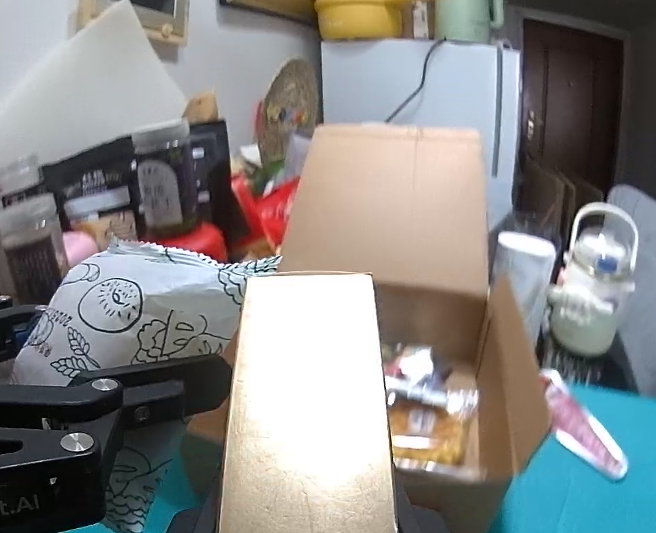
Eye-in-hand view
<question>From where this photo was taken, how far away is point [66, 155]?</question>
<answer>about 18.8 in</answer>
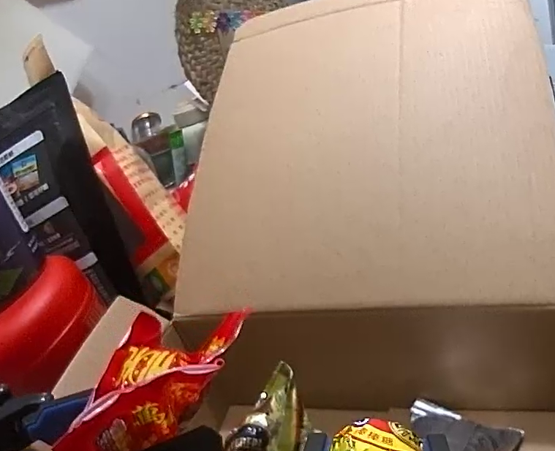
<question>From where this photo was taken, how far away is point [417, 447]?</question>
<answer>about 3.8 in</answer>
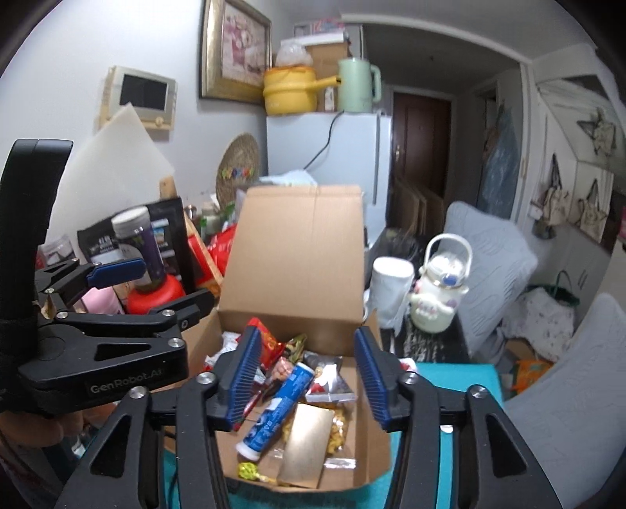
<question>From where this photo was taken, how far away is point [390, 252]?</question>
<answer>about 24.0 in</answer>
